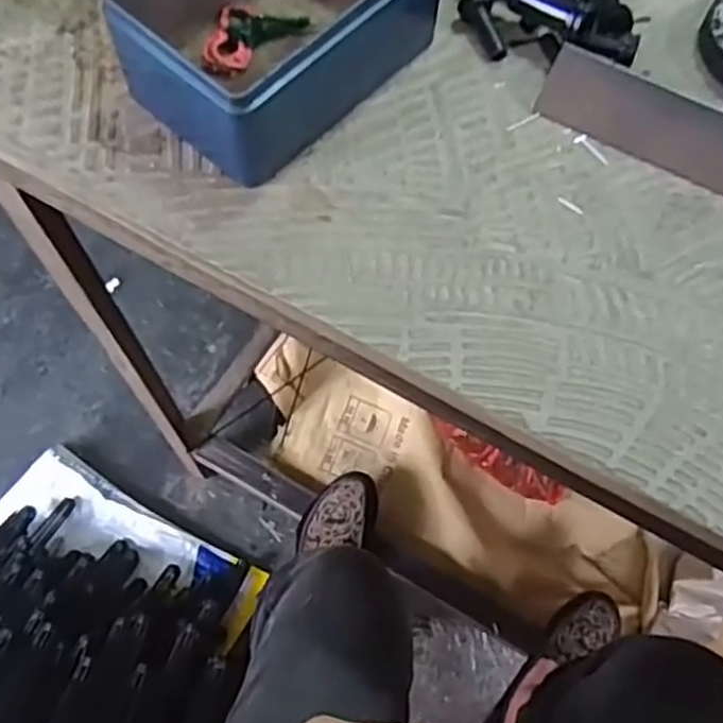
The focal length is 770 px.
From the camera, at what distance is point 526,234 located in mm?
378

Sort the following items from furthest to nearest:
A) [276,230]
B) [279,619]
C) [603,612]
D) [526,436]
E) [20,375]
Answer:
[20,375]
[603,612]
[279,619]
[276,230]
[526,436]

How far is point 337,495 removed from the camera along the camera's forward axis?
3.112 ft

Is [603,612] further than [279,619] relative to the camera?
Yes

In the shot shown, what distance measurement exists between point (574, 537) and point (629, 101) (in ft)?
2.531

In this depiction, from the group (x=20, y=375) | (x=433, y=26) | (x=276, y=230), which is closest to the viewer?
(x=276, y=230)

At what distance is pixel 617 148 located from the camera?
40.3 cm

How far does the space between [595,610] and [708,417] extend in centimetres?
63.5

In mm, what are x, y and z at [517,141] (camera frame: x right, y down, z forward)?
(81, -113, 402)

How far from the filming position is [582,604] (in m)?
0.910

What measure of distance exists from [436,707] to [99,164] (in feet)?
2.925

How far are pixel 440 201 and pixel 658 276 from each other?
11.1 cm

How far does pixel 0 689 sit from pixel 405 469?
0.543 metres

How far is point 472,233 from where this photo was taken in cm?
37.7

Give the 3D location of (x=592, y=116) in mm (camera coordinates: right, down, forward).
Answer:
(119, -126, 400)

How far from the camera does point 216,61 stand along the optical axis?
0.405 m

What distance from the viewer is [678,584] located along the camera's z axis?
1007 millimetres

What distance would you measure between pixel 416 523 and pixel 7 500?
60.0 cm

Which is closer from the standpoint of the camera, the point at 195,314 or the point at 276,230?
the point at 276,230

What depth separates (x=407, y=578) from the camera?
1.010 metres

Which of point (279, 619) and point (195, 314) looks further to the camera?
point (195, 314)

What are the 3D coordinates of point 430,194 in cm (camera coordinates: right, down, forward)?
(3.4, -8.2, 38.6)

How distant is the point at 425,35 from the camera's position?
1.377 ft
